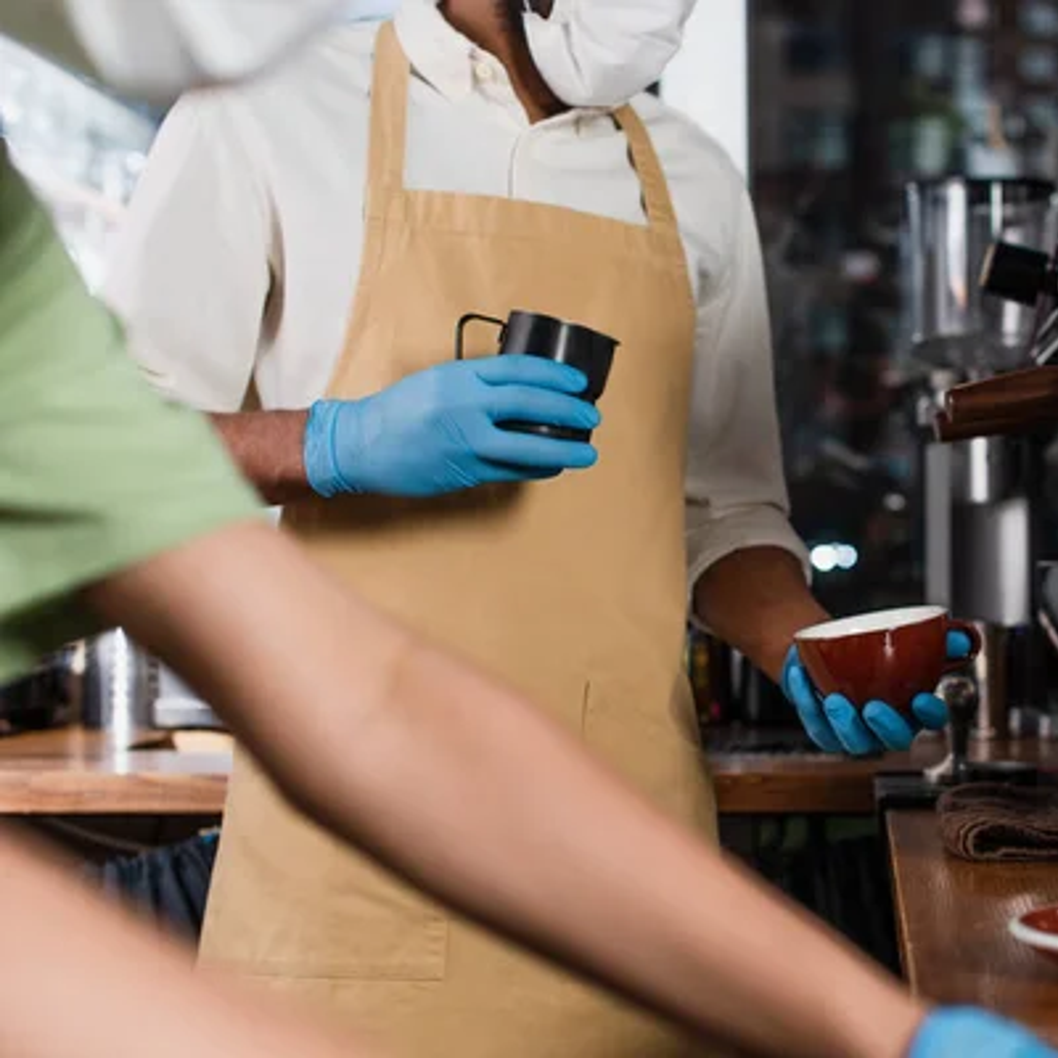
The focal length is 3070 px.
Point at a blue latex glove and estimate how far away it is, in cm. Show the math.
Pixel: (450, 429)
Edge pixels: (305, 453), (593, 406)
Span in the image = sqrt((593 - 305)**2 + (453 - 406)**2) = 292 px
Real span ~ 18.8 cm
Distance from the camera = focal length * real span / span in the image = 3070 * 18.8 / 292 = 197.7 cm
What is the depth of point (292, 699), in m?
1.321
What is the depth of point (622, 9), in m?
2.187
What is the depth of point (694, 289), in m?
2.272
